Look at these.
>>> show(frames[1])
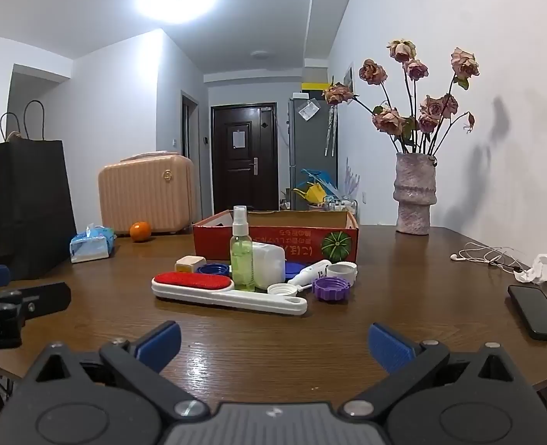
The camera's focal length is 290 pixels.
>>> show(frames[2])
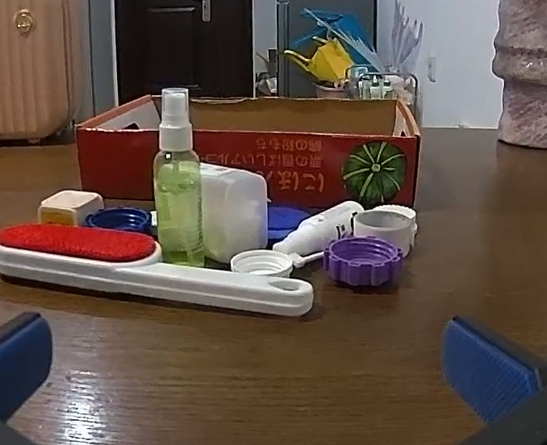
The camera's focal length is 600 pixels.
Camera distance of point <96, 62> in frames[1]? 2.69 metres
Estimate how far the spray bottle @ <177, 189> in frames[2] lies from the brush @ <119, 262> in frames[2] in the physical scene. 0.06 metres
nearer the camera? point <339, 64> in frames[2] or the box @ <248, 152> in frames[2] the box @ <248, 152> in frames[2]
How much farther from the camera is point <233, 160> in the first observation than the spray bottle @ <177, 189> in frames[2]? 4.67 metres
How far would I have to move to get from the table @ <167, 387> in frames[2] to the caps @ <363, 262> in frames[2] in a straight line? 0.16 metres
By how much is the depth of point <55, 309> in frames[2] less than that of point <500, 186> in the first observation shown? 0.24 metres
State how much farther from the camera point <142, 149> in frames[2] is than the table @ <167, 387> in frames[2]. 0.26 metres
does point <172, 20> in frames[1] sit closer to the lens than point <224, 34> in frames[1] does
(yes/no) yes
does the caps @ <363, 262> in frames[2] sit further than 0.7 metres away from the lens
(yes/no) no
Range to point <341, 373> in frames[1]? 0.23 metres
